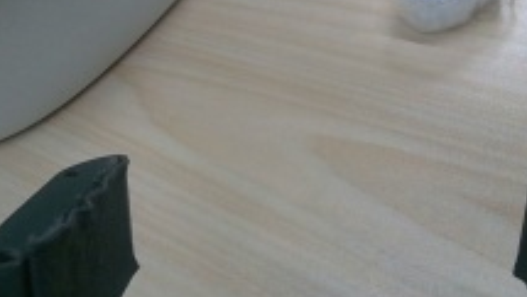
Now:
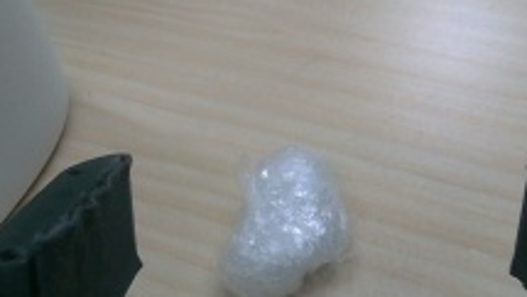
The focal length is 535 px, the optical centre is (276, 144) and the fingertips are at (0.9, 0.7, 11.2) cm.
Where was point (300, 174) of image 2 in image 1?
out of view
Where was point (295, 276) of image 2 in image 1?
[469, 2]
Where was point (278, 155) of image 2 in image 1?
out of view
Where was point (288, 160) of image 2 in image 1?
out of view
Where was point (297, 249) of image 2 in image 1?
out of view
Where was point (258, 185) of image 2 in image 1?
out of view
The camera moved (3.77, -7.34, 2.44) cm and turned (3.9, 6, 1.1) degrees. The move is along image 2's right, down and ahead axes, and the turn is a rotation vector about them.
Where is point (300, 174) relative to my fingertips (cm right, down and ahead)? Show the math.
Same point in image 1: out of view, so can't triangulate
Estimated depth: about 16.4 cm
Right of the camera = (x - centre x) * depth / focal length = (300 - 276) * 16.4 / 535 = 0.7 cm
Down from the camera = (y - centre y) * depth / focal length = (174 - 144) * 16.4 / 535 = 0.9 cm
Offset = (right, down, depth) - fingertips = (0.7, 0.9, 16.4) - (0.9, 0.7, 11.2) = (-0.2, 0.2, 5.2) cm
Is that point where the fingertips would close? no
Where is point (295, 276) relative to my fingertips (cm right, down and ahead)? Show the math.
Same point in image 1: (469, 2)
Lens distortion: small
Without the rotation = (469, 2) rotated by (-3.9, -6, -1.1) degrees = (403, 41)
Shift in y = 41 - 276 = -235 px
Pixels from centre = 41 - 144 = -103 px
Depth = (focal length * move down - pixels from centre * move ahead) / shift = (535 * (-7.34) - (-103) * 2.44) / (-235) = (-3926.9 - (-251.32)) / (-235) = -3675.58 / (-235) = 15.6 cm
Right of the camera = (x - centre x) * depth / focal length = (295 - 276) * 15.6 / 535 = 0.6 cm
Down from the camera = (y - centre y) * depth / focal length = (276 - 144) * 15.6 / 535 = 3.8 cm
Offset = (right, down, depth) - fingertips = (0.6, 3.8, 15.6) - (0.9, 0.7, 11.2) = (-0.3, 3.1, 4.4) cm
Is that point where the fingertips would close? no
